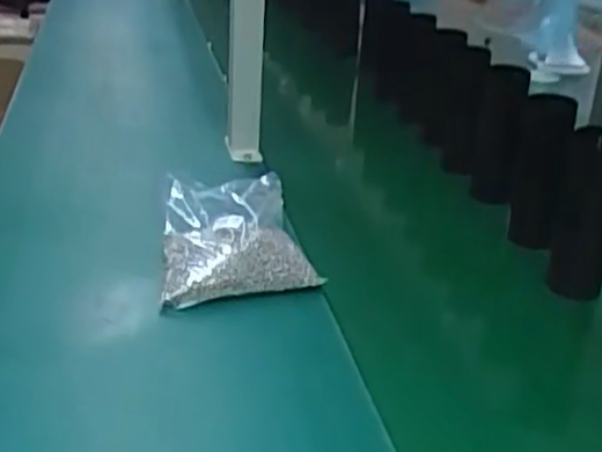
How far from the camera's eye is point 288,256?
76.3 centimetres

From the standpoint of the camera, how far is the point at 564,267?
2.833ft

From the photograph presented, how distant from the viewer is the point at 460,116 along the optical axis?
117.3 cm

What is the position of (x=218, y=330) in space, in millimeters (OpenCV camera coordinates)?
(-73, 92, 713)

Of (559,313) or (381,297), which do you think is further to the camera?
(381,297)

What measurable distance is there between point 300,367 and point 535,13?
4.226 ft

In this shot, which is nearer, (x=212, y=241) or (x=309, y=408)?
(x=309, y=408)

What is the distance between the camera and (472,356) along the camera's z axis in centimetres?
110.3

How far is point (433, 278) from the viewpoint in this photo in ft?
4.01

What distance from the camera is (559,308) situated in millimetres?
990

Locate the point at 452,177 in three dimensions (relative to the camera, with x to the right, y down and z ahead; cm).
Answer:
(21.5, -6.8, 114.2)

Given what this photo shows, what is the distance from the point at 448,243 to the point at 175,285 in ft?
1.86

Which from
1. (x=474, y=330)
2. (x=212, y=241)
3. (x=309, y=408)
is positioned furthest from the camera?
(x=474, y=330)

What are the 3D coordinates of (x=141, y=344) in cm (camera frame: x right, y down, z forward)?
(-13.5, 10.1, 68.9)

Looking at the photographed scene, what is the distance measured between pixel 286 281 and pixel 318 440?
0.21m

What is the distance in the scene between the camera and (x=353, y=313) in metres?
1.31

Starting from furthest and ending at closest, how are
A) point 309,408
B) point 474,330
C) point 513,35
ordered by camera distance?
1. point 513,35
2. point 474,330
3. point 309,408

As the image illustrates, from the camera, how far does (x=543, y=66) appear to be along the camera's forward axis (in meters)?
1.76

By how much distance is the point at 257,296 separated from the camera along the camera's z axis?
74.8 centimetres

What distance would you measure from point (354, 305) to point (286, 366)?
663 millimetres

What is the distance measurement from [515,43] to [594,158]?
1070 millimetres

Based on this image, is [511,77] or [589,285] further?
[511,77]

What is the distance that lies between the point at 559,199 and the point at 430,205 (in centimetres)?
35.9
